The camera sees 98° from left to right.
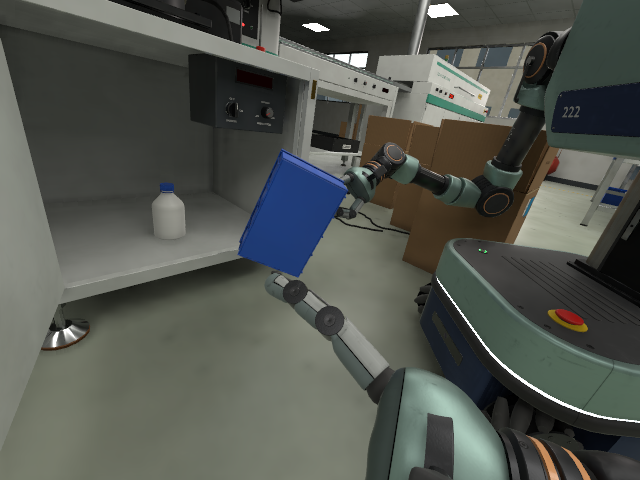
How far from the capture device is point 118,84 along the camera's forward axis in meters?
0.90

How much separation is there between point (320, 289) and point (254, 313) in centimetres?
22.2

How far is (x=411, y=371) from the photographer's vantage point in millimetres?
158

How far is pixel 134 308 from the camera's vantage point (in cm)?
65.8

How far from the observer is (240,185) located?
1.09m

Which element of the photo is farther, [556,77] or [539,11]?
[539,11]

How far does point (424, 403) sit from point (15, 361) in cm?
44.7

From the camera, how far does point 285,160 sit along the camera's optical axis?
0.50m

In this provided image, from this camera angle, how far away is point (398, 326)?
29.08 inches

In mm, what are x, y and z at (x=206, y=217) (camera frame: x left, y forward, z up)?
(398, 976, 79)

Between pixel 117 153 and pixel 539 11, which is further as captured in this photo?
pixel 539 11

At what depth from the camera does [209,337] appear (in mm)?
610

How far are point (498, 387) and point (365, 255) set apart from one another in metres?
0.69

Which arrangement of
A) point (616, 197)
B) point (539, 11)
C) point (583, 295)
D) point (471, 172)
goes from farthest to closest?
point (539, 11)
point (616, 197)
point (471, 172)
point (583, 295)

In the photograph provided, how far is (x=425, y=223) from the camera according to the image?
3.368 feet

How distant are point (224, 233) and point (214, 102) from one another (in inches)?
15.04

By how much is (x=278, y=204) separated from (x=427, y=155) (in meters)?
1.04

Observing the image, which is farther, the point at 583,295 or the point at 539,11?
the point at 539,11

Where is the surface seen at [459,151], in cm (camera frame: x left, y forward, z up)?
(-45.1, 90.0, 28.6)

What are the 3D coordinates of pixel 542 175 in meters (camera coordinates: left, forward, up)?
(-0.740, 0.925, 0.214)

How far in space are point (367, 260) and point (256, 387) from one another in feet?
2.18

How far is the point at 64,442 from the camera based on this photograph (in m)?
0.40

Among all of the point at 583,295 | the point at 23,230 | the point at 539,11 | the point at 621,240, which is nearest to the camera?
the point at 23,230
